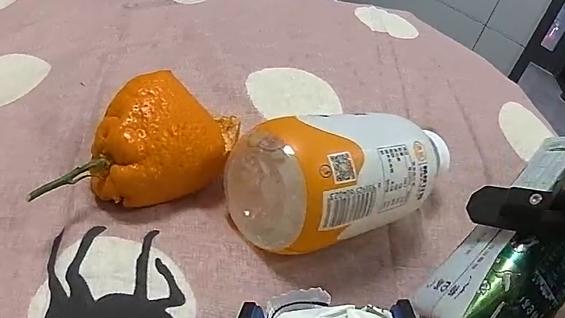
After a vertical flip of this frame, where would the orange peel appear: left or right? Left.
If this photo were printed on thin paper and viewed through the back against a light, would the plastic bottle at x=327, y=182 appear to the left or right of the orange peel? Left.
